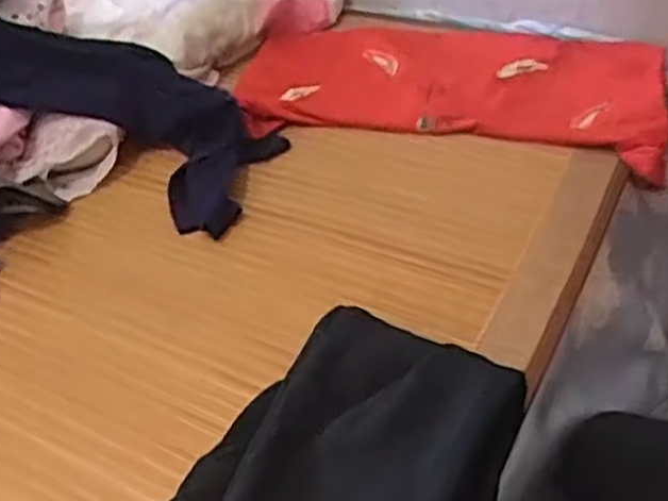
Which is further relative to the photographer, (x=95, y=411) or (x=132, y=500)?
(x=95, y=411)

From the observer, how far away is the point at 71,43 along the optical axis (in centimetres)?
87.8

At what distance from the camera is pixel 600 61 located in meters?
0.922

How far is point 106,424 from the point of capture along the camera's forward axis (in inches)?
23.97

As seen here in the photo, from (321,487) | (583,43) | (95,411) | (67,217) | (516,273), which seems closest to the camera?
(321,487)

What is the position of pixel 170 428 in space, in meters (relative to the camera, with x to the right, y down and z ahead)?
(-0.124, 0.134, 0.606)

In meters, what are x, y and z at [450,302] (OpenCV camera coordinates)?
(0.099, 0.044, 0.697)

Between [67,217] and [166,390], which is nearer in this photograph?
[166,390]

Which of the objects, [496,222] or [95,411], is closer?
[95,411]

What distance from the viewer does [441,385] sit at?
21.80 inches

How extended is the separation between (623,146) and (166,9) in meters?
0.539

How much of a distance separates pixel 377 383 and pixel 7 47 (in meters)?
0.578

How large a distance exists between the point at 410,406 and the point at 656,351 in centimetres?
34.2

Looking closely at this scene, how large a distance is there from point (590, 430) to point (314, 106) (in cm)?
45.1

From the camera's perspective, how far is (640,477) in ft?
2.047

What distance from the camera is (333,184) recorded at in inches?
32.23

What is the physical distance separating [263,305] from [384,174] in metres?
0.212

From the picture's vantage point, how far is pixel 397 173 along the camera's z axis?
823mm

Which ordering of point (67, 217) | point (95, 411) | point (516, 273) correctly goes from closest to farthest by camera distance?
point (95, 411), point (516, 273), point (67, 217)

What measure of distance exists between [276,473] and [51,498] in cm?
16.3

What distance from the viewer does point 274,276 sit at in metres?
0.727

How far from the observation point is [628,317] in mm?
738

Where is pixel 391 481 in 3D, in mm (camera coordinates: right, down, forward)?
(37, 150, 533)
